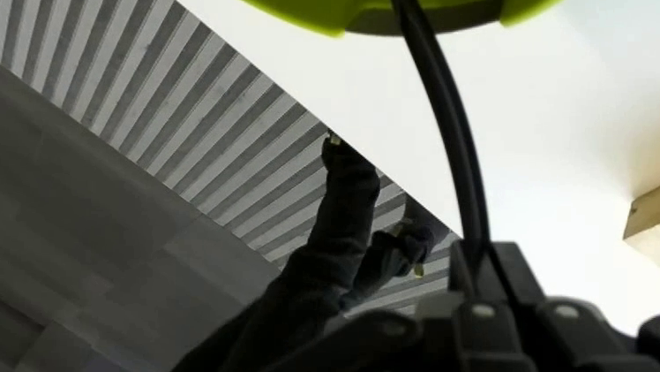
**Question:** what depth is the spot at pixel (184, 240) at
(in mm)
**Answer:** Around 2644 mm.

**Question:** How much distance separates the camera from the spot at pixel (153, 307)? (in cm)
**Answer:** I'd estimate 346.8 cm.

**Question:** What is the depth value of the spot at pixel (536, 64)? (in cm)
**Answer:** 29.2 cm.

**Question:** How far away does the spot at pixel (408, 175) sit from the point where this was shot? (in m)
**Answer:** 0.394 m.

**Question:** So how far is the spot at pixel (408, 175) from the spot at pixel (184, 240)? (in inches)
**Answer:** 92.4 in

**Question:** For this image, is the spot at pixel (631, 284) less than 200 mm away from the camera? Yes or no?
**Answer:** no

